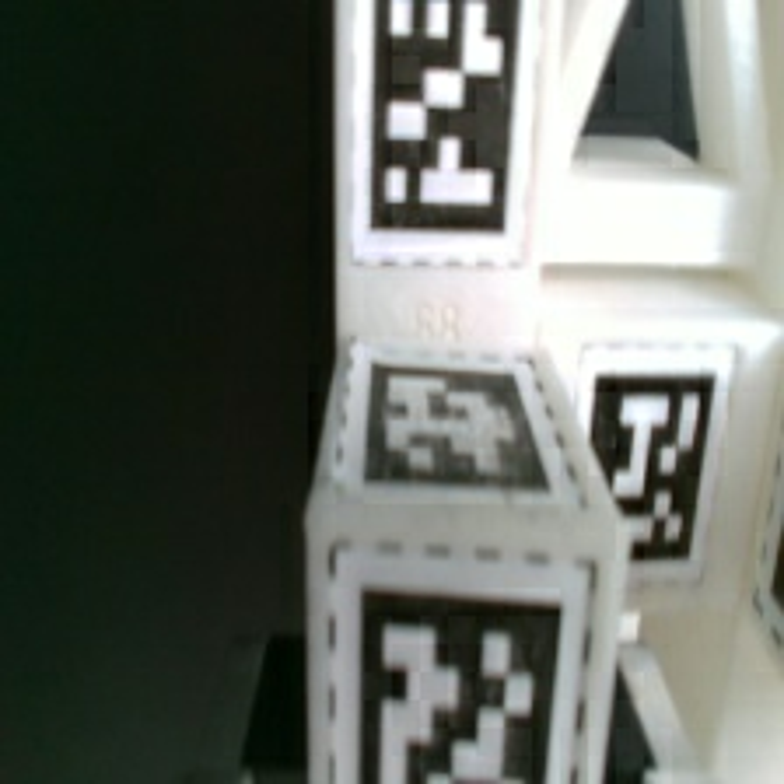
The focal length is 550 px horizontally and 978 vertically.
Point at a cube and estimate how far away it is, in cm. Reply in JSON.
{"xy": [470, 547], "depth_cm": 5.6}
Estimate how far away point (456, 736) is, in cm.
6.0
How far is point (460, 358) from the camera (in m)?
0.074
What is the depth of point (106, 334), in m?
0.184
